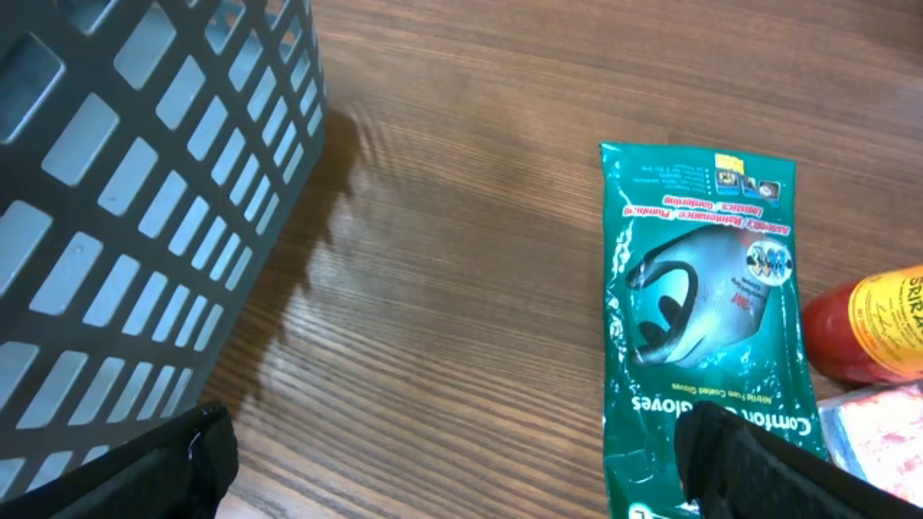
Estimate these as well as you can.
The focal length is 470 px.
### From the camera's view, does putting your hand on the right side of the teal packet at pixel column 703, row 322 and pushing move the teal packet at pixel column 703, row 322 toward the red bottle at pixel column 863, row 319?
No.

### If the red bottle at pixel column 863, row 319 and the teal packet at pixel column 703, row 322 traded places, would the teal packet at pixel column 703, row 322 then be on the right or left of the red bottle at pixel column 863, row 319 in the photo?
Right.

